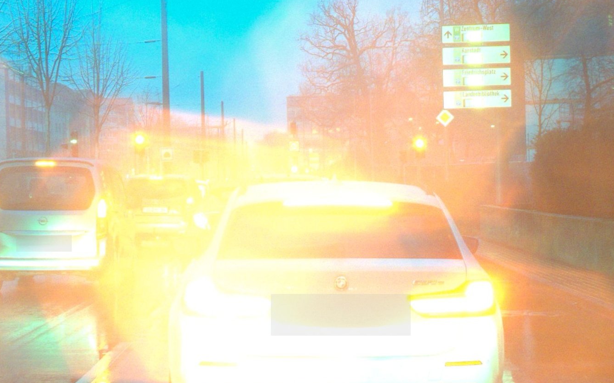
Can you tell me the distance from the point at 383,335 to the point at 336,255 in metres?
0.46

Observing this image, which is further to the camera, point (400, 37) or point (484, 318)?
point (400, 37)

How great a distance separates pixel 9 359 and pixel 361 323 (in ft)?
44.0

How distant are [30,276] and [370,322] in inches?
527

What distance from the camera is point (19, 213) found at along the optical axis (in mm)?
20522

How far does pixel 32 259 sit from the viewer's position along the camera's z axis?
20.6 metres

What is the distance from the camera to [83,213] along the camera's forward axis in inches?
808

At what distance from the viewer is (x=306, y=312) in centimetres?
790

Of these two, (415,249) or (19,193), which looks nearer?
(415,249)

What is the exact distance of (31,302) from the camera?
2045 cm

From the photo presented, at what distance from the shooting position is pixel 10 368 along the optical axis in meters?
20.3

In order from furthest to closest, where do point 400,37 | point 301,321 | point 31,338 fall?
point 400,37, point 31,338, point 301,321

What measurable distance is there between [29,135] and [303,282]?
13.2 meters

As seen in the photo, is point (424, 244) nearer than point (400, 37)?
Yes

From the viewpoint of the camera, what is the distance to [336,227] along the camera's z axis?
7914 mm

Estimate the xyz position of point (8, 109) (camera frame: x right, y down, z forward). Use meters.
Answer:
(-3.88, -1.06, 20.45)

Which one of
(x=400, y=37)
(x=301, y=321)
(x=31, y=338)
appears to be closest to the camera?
(x=301, y=321)

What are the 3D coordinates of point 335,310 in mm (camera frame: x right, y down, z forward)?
(140, 592, 7873)

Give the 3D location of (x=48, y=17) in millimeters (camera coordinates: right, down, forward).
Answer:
(-6402, -4303, 39144)

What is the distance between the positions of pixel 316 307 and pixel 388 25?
4110cm

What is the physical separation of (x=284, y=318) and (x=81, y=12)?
32.2 m

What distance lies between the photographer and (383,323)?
309 inches

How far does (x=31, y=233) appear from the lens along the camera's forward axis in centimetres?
2051
